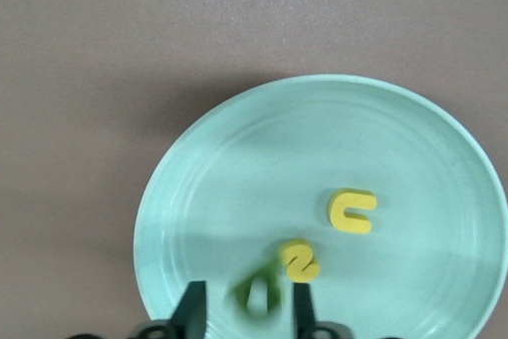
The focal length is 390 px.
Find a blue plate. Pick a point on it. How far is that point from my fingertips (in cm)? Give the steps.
Where the fingertips would meet: at (251, 306), depth ≈ 16.4 cm
Blue plate: at (244, 184), depth ≈ 21.4 cm
Ahead = object depth - fingertip depth = 21.4 - 16.4 = 5.0 cm
Right of the fingertips ≈ -0.7 cm
Down from the fingertips ≈ -4.9 cm
Total distance = sqrt(ahead^2 + right^2 + down^2) = sqrt(5.0^2 + (-0.7)^2 + (-4.9)^2) = 7.0 cm
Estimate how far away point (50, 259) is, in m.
0.234
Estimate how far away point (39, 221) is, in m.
0.227
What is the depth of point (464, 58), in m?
0.198
